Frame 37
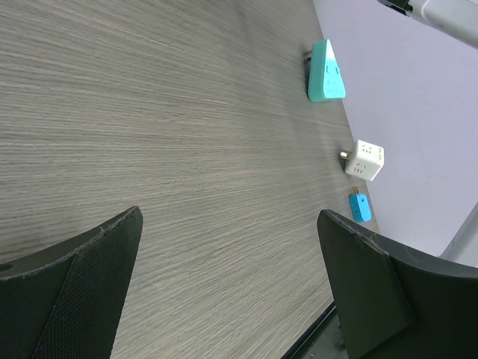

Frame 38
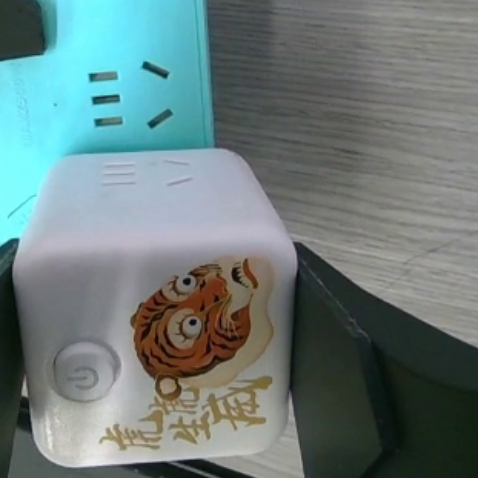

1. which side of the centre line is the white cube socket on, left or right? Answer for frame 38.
Left
